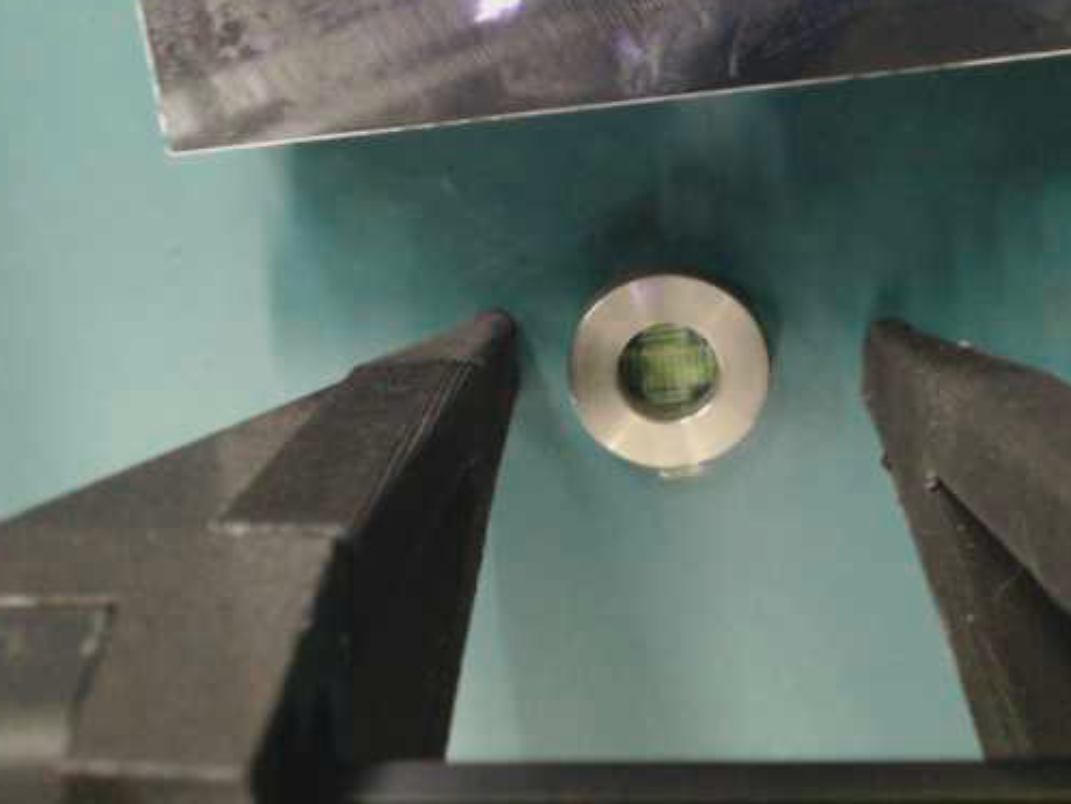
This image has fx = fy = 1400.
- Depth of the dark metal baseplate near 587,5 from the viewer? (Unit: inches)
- Looks like 5.3 in.
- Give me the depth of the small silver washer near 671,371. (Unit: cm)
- Close to 16.8 cm.
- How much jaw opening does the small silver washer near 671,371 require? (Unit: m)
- Roughly 0.023 m.
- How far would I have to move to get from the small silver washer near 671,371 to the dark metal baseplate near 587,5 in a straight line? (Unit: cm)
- It's about 5.1 cm.
